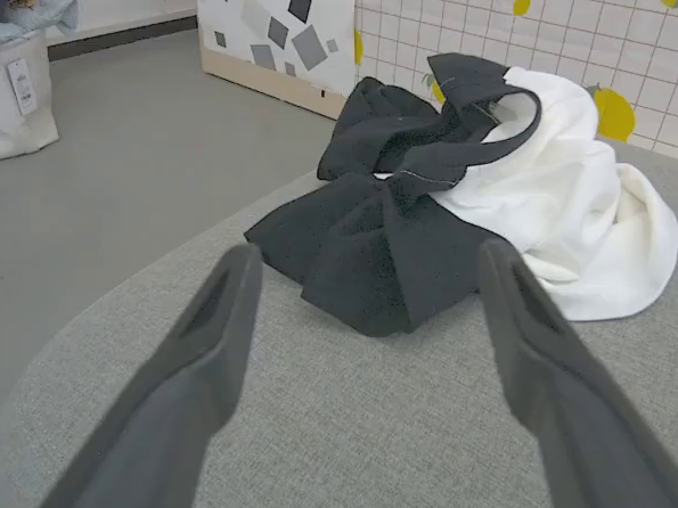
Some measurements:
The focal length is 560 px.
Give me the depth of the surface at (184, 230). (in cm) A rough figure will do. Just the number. 107
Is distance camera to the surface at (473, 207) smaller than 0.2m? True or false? false
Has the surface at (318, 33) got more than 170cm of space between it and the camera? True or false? false
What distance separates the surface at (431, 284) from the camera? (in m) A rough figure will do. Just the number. 0.30
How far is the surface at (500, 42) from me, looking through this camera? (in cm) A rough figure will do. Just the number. 106
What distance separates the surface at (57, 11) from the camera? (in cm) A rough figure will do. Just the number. 120
